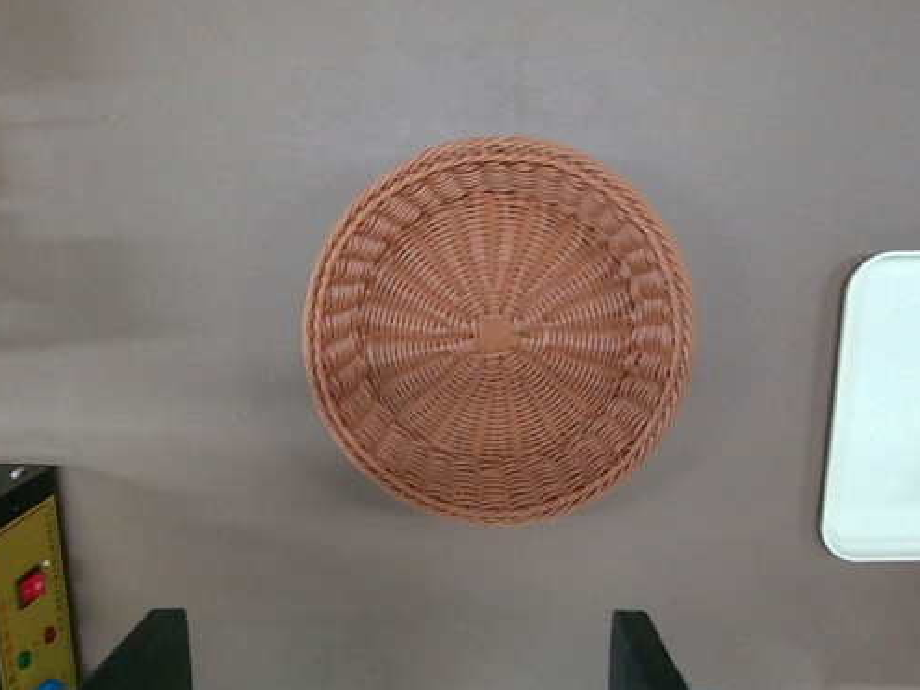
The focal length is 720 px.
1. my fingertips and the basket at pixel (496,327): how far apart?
43.0 centimeters
